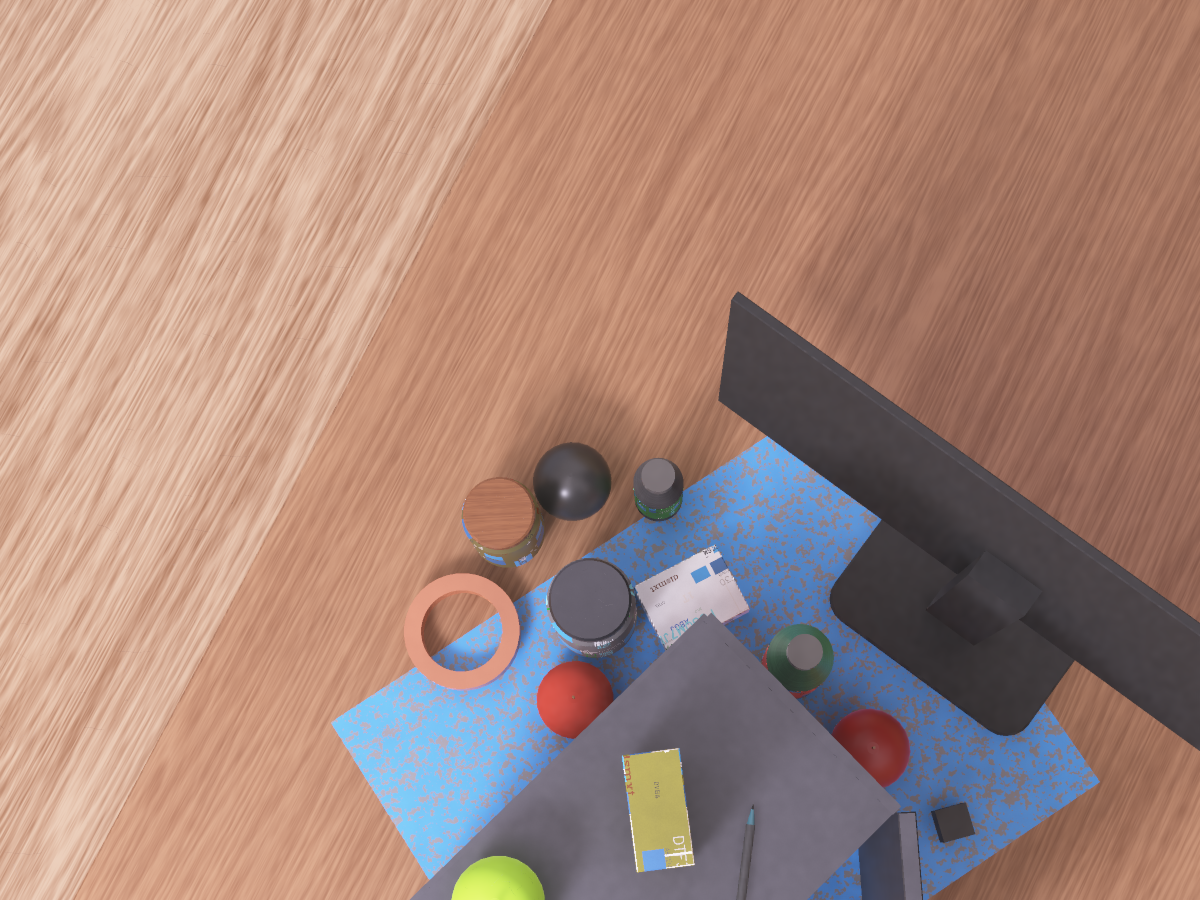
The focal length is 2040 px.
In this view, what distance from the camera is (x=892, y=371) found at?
1959 millimetres

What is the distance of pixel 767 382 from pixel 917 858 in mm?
393

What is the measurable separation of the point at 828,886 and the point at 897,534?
33.2 cm

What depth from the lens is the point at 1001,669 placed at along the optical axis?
1894 mm

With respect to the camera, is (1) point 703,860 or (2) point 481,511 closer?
(1) point 703,860

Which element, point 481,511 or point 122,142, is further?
point 122,142

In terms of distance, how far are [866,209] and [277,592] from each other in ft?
2.222

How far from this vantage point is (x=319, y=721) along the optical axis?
1.914 m

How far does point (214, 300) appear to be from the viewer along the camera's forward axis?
2683 millimetres

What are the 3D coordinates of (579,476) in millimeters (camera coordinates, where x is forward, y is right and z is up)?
(1875, -19, -24)

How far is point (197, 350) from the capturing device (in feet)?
8.765

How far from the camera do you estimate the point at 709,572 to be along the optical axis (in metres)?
1.899

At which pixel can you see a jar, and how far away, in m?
[592,607], 1.779 m

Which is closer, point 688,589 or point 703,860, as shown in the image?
point 703,860

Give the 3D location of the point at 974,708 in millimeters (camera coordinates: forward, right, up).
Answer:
(1888, 346, -239)

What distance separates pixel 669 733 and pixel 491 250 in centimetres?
61.7

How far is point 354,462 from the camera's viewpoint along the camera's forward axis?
195.8 cm

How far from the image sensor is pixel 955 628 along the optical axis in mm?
1884
